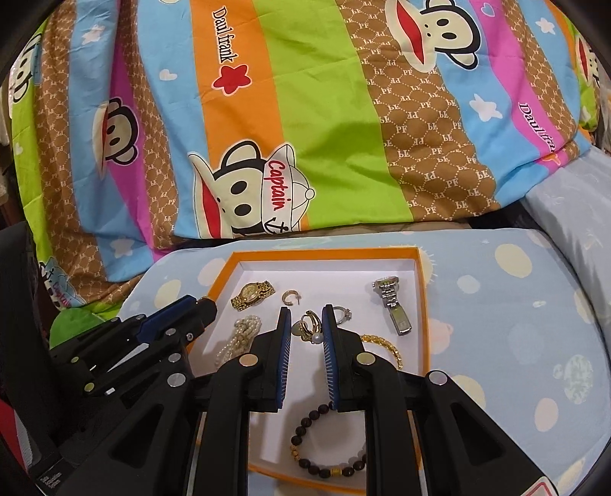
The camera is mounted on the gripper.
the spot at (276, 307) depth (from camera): 23 centimeters.
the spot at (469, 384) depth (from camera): 13 centimeters.
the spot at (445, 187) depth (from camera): 27 centimeters.
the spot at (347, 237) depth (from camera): 29 centimeters.
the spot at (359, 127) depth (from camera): 30 centimeters.
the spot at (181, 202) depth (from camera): 41 centimeters.
